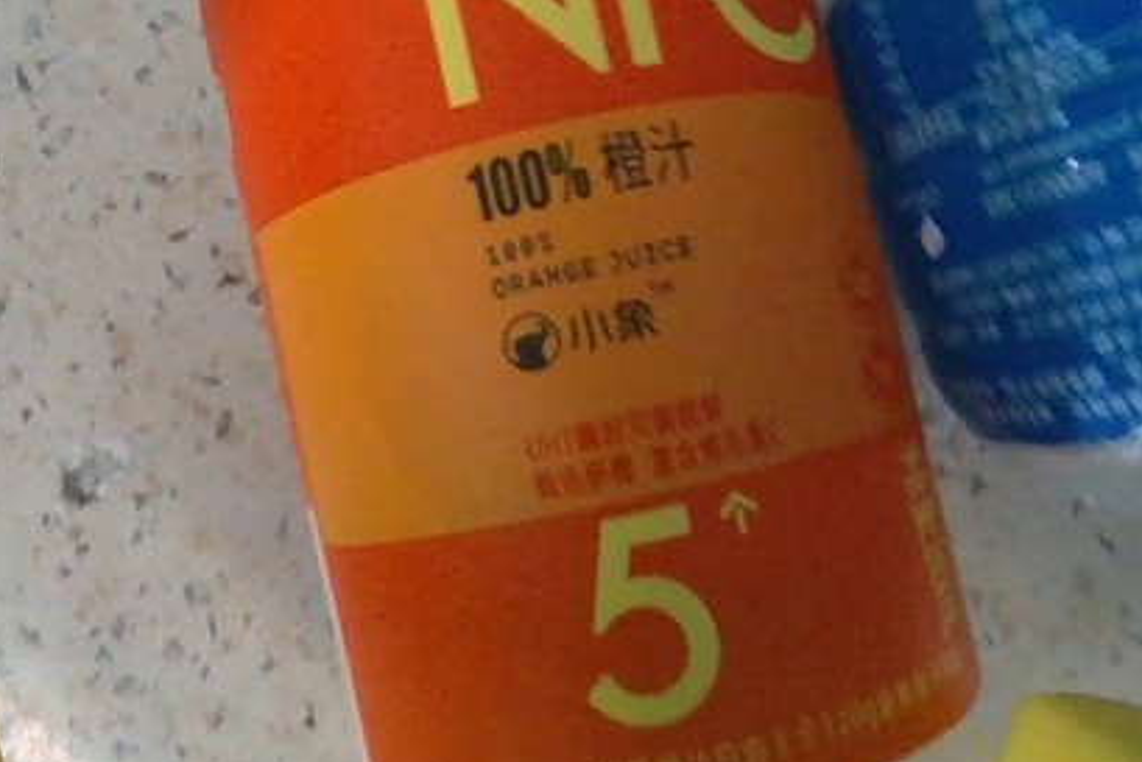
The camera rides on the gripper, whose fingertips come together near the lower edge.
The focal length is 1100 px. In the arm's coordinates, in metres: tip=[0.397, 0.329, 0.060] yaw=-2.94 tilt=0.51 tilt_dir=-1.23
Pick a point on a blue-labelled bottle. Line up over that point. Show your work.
Blue-labelled bottle: pixel (1115, 166)
Spot straight below the gripper: (495, 749)
Error right in the picture ≈ 0.048 m
Error up in the picture ≈ 0.046 m
Picture right, in the arm's axes = (cos(yaw), sin(yaw)) = (cos(-2.94), sin(-2.94)) = (-0.980, -0.200)
Picture up, in the arm's axes = (-sin(yaw), cos(yaw)) = (0.200, -0.980)
Move = error right × picture right + error up × picture up = 0.048 × (-0.980, -0.200) + 0.046 × (0.200, -0.980) = (-0.038, -0.055) m
Goal = tip + move = (0.397, 0.329) + (-0.038, -0.055) = (0.359, 0.274) m
Distance to move = √((-0.038)² + (-0.055)²) = 0.067 m
Lined up before moving (within 0.02 m)? 0.067 ≥ 0.02, so no
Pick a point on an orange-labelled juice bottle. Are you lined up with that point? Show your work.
Orange-labelled juice bottle: pixel (587, 336)
Spot straight below the gripper: (495, 749)
Error right in the picture ≈ 0.008 m
Error up in the picture ≈ 0.035 m
Picture right, in the arm's axes = (cos(yaw), sin(yaw)) = (cos(-2.94), sin(-2.94)) = (-0.980, -0.200)
Picture up, in the arm's axes = (-sin(yaw), cos(yaw)) = (0.200, -0.980)
Move = error right × picture right + error up × picture up = 0.008 × (-0.980, -0.200) + 0.035 × (0.200, -0.980) = (-0.001, -0.036) m
Goal = tip + move = (0.397, 0.329) + (-0.001, -0.036) = (0.396, 0.293) m
Distance to move = √((-0.001)² + (-0.036)²) = 0.036 m
Lined up (within 0.02 m)? 0.036 ≥ 0.02, so no
